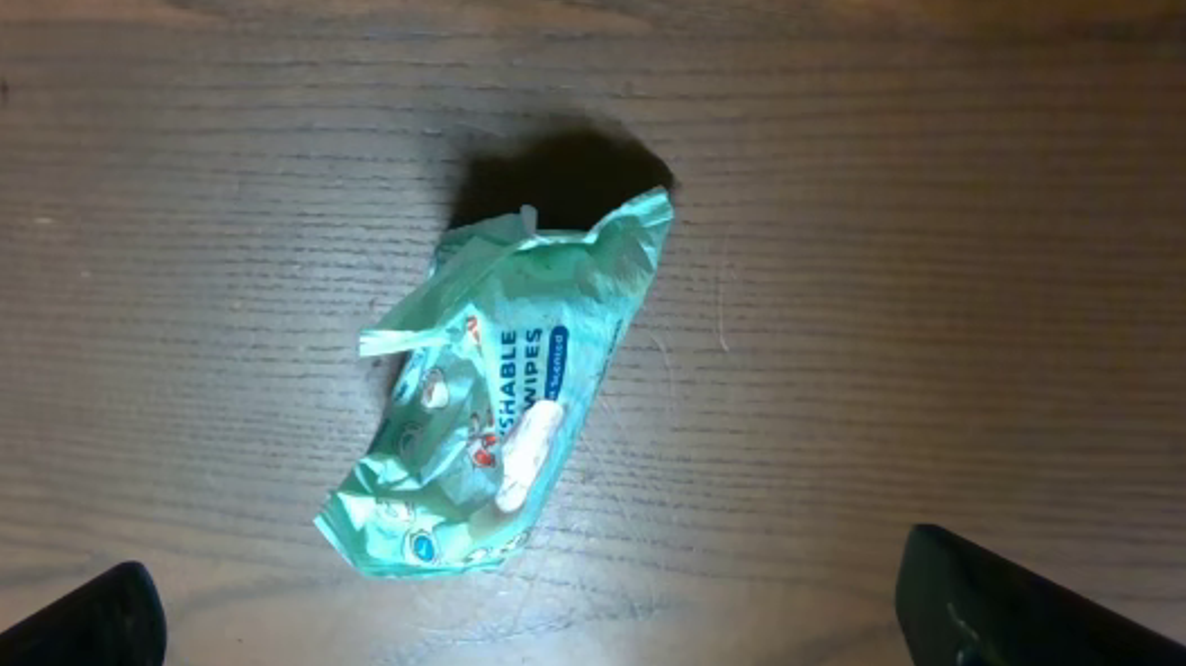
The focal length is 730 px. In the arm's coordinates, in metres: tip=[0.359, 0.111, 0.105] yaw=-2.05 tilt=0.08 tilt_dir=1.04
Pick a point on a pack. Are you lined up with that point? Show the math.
Pack: at (496, 392)
Going straight down, the gripper lands at: (534, 369)
Gap right in the picture ≈ -0.008 m
Gap up in the picture ≈ -0.005 m
Picture right, in the arm's axes = (cos(yaw), sin(yaw)) = (cos(-2.05), sin(-2.05)) = (-0.461, -0.887)
Picture up, in the arm's axes = (-sin(yaw), cos(yaw)) = (0.887, -0.461)
Move = gap right × picture right + gap up × picture up = -0.008 × (-0.461, -0.887) + (-0.005) × (0.887, -0.461) = (-0.001, 0.009) m
Goal = tip + move = (0.359, 0.111) + (-0.001, 0.009) = (0.358, 0.120) m
Length of the move = √((-0.001)² + 0.009²) = 0.009 m
Lined up (within 0.02 m)? 0.009 < 0.02, so yes
